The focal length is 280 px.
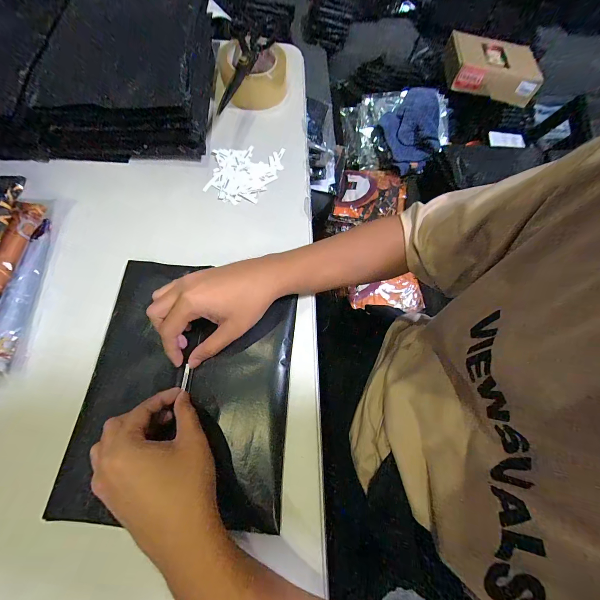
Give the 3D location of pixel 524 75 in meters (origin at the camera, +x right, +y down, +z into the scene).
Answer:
(0.696, -0.698, 0.877)

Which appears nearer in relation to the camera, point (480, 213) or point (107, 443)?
point (107, 443)

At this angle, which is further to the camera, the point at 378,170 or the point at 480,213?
the point at 378,170

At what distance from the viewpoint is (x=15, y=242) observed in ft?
1.13

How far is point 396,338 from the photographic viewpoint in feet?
1.60

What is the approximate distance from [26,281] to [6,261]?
30mm

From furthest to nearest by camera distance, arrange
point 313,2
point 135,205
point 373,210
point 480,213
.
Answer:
point 313,2 → point 373,210 → point 135,205 → point 480,213

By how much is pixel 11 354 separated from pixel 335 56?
4.502ft

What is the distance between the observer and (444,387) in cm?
36.6

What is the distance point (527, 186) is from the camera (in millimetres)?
277

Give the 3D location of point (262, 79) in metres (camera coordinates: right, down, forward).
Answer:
(-0.062, -0.367, 0.470)

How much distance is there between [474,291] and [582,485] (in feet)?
0.65

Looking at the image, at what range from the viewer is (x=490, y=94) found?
89.7 centimetres

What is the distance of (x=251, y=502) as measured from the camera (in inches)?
11.21

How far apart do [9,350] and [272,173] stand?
405 millimetres

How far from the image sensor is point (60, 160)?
438 mm

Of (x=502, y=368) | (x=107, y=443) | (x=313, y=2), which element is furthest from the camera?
(x=313, y=2)

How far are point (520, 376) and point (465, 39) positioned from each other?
3.887 feet

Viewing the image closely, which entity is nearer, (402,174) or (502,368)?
(502,368)

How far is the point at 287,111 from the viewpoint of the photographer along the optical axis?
49.3 cm

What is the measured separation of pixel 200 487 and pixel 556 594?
0.25 metres

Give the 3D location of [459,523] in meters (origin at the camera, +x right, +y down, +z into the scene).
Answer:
(0.155, 0.217, 0.274)

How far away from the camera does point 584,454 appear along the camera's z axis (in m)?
0.19
